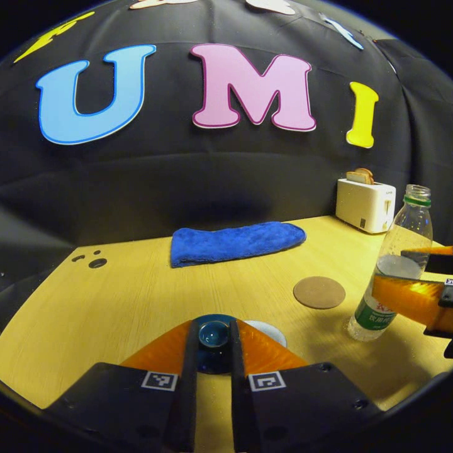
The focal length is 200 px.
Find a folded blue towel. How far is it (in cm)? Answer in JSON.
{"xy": [238, 242], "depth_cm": 49.7}
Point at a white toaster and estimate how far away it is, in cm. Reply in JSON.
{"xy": [365, 204], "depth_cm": 45.6}
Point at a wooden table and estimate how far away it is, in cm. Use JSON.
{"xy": [109, 308], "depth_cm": 31.1}
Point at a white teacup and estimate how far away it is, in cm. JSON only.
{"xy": [269, 328], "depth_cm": 19.6}
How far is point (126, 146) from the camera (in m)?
0.41
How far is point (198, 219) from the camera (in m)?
0.56
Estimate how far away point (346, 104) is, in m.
0.40
